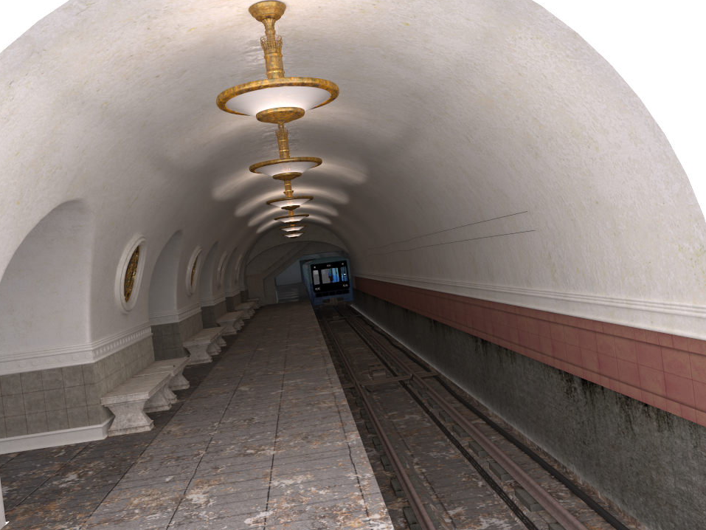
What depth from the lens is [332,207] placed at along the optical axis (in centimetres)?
2214

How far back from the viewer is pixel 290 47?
642 centimetres

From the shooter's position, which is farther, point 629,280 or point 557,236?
point 557,236

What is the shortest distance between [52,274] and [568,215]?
20.1ft

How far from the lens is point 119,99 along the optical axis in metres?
5.98

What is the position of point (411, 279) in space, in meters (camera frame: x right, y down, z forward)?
(1.50, 0.37, 16.80)

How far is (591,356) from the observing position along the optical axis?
6.74m

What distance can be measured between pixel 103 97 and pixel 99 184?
1736 mm

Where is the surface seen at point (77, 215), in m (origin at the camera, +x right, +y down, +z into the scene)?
(-3.15, -0.56, 7.50)

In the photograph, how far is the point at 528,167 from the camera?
679cm

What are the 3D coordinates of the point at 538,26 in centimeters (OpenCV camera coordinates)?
(132, -168, 461)

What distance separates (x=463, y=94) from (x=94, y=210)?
4.32 metres

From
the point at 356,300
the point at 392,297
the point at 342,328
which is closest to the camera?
the point at 392,297

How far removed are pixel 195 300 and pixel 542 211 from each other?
11.7 meters

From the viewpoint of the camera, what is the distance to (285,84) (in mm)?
4913

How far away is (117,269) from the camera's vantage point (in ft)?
30.8

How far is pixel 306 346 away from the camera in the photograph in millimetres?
15096

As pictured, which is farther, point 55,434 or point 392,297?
point 392,297

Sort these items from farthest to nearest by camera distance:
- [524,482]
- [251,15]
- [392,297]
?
1. [392,297]
2. [524,482]
3. [251,15]

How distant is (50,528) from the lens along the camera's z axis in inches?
212

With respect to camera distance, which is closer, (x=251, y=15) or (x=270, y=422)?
(x=251, y=15)

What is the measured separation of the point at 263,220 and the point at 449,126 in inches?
715

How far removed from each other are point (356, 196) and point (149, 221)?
7.61 meters
